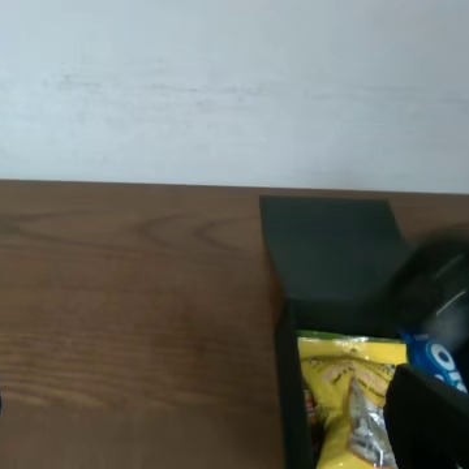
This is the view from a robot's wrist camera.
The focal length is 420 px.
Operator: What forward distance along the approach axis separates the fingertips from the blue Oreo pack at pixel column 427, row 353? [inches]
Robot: Roughly 10.6 inches ahead of the tips.
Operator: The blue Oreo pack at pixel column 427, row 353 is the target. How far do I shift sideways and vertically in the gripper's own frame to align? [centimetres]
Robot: Move 24.9 centimetres to the right and 23.1 centimetres down.
